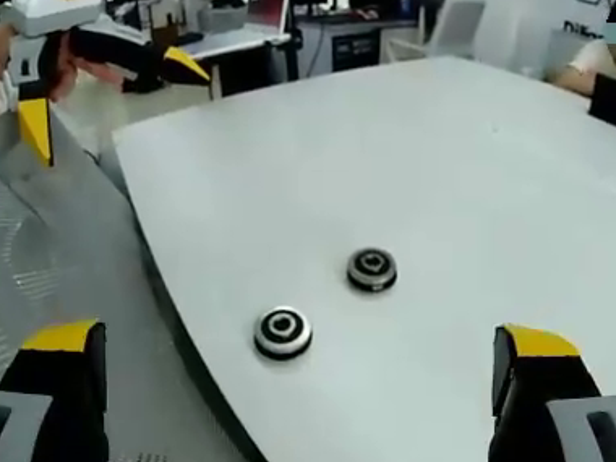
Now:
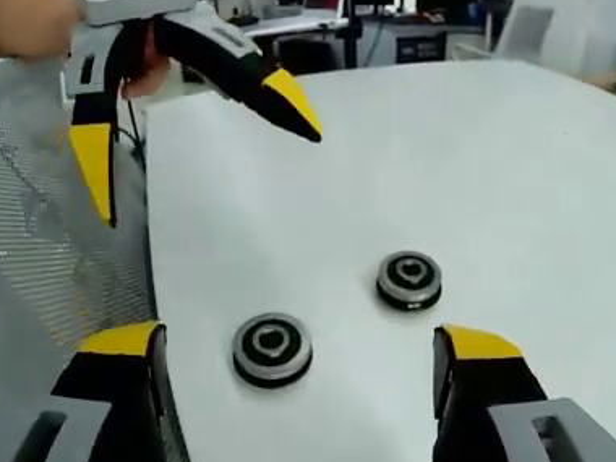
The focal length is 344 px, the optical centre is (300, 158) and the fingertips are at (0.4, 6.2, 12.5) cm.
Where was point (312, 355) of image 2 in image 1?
[312, 333]
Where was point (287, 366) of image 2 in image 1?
[295, 343]
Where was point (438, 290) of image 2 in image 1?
[394, 275]
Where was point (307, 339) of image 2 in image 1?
[306, 321]
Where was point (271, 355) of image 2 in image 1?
[283, 335]
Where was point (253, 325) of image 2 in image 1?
[268, 314]
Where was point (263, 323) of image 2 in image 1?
[275, 312]
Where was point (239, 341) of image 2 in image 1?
[258, 326]
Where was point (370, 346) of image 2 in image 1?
[352, 322]
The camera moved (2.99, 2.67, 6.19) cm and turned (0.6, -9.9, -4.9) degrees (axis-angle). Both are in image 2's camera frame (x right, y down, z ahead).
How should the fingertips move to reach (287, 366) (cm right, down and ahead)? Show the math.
In image 1: (295, 343)
Lens distortion: noticeable, but triangulation still works here
Without the rotation = (295, 343) rotated by (-0.6, 9.9, 4.9) degrees = (339, 351)
Parallax in x = 339 - 287 = 52 px
Pixels from centre = 339 - 300 = 39 px
Depth = (focal length × move right - pixels from centre × move ahead) / parallax = (344 × 2.99 - 39 × 6.19) / 52 = (1028.56 - 241.41) / 52 = 787.15 / 52 = 15.1 cm
Right of the camera ≈ -0.7 cm
Down from the camera ≈ 10.5 cm
From the fingertips = (right, down, depth) - fingertips = (-0.7, 10.5, 15.1) - (0.4, 6.2, 12.5) = (-1.1, 4.3, 2.6) cm
Between the fingers? no
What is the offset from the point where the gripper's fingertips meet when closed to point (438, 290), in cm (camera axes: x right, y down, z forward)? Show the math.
In image 1: (394, 275)
Lens distortion: too large to triangulate
Depth by eye ≈ 19.0 cm
Right of the camera ≈ 8.6 cm
Down from the camera ≈ 8.3 cm
From the fingertips = (right, down, depth) - fingertips = (8.6, 8.3, 19.0) - (0.4, 6.2, 12.5) = (8.2, 2.1, 6.5) cm
Between the fingers? no
